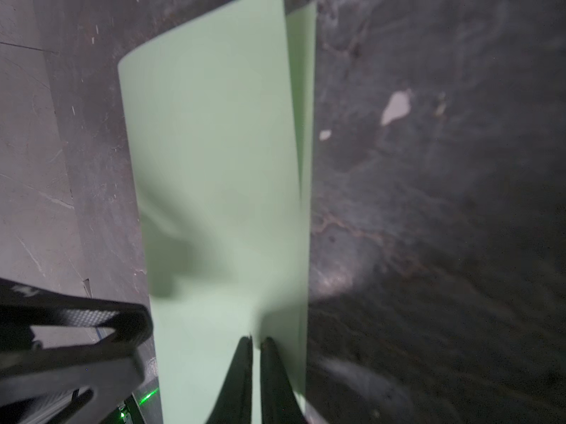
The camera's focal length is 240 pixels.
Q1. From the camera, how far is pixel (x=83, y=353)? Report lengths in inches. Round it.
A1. 3in

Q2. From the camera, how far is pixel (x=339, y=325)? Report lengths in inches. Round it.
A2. 3in

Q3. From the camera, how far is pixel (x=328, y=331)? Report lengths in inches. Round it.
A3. 3in

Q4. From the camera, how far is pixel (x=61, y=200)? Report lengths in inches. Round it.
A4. 17in

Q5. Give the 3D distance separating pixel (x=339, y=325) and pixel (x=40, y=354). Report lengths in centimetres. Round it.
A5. 9cm

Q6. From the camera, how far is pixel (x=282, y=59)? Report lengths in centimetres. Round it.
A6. 7cm

